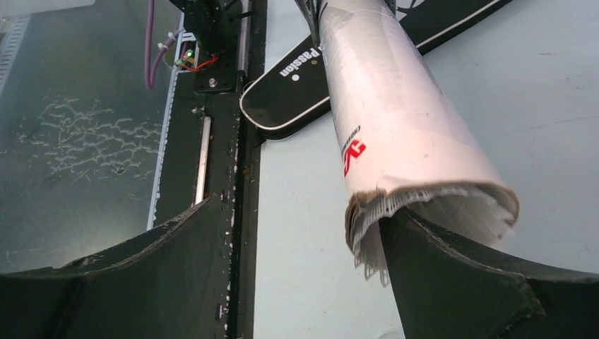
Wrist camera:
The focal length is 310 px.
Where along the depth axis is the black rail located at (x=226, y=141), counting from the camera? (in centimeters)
46.9 cm.

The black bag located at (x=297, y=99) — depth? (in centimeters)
44.4 cm.

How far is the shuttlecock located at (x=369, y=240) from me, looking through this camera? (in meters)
It's 0.131 m away.

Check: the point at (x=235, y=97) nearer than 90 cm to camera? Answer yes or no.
yes

